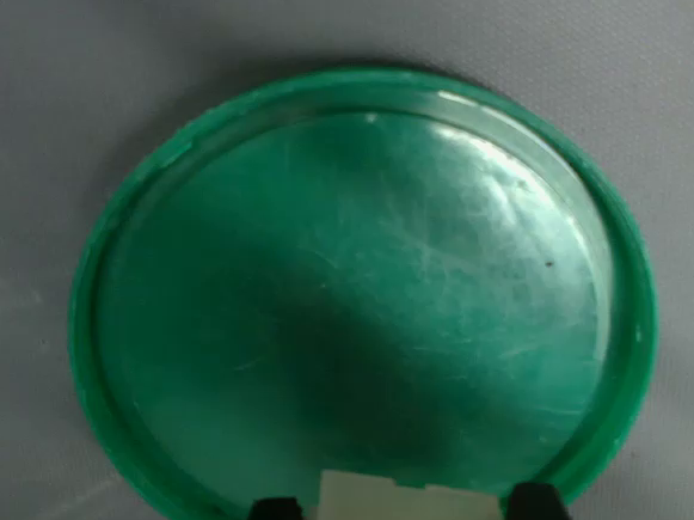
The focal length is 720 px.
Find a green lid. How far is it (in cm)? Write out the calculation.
Pixel: (368, 270)
Edge pixels: (70, 341), (644, 254)
Span in the image = √((644 - 70)² + (341 - 254)²) = 581 px
Physical span ≈ 8.4 cm
Distance from the camera = focal length · physical span / span in the image = 720 · 8.4 / 581 = 10.4 cm
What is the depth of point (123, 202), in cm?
9.8
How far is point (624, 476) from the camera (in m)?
0.130
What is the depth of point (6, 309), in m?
0.112
